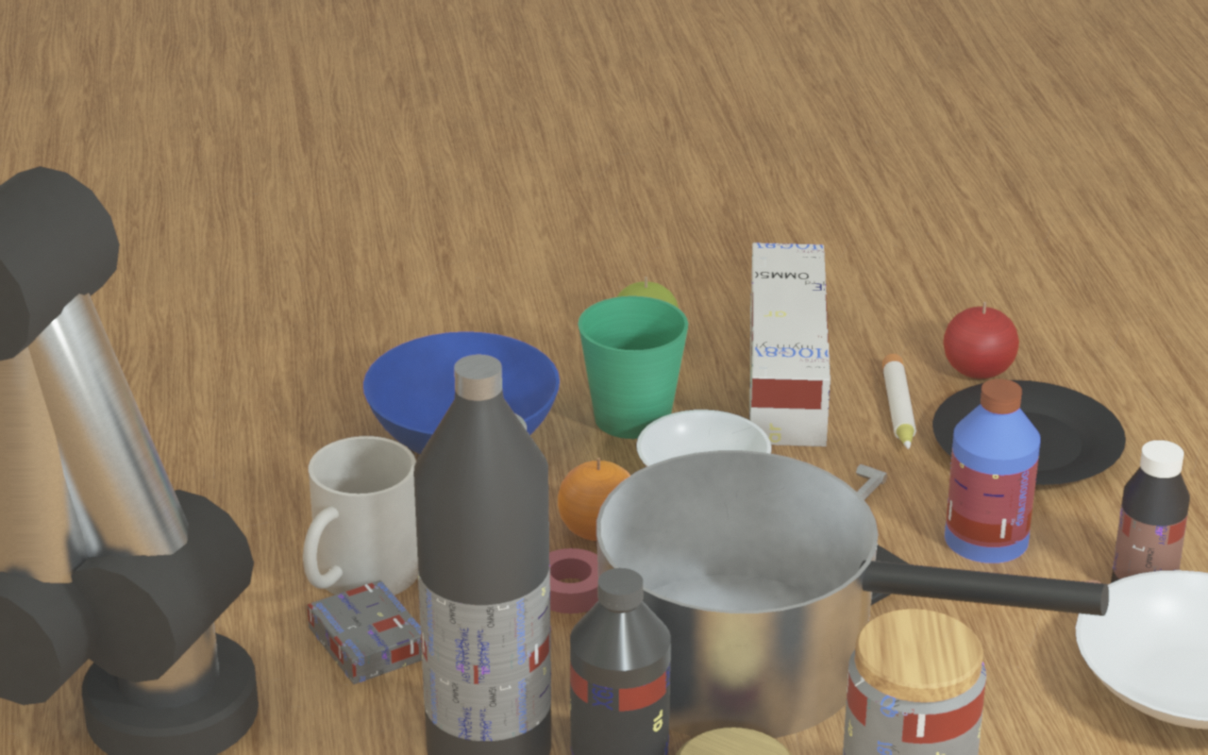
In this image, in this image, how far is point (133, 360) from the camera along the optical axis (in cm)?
217.3

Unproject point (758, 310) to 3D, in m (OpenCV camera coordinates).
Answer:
(0.132, -0.057, 2.117)

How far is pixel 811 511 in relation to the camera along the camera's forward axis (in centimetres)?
184.6

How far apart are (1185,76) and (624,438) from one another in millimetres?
936

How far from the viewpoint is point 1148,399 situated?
6.962 ft

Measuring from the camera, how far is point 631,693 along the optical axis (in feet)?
5.400

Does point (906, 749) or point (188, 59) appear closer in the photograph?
point (906, 749)

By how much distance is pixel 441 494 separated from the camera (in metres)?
1.584

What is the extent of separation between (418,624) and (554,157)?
805mm

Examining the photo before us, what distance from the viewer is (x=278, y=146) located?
8.292 feet

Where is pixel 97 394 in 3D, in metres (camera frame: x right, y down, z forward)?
(-0.331, 0.011, 1.619)

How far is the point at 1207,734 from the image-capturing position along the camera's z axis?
1.748 meters

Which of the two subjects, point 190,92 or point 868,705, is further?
point 190,92

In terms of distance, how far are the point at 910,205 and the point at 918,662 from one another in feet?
2.985

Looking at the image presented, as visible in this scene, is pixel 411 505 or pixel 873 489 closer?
pixel 411 505

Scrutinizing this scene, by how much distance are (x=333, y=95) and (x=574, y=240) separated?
16.10 inches

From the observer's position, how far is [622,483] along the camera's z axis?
5.937 feet
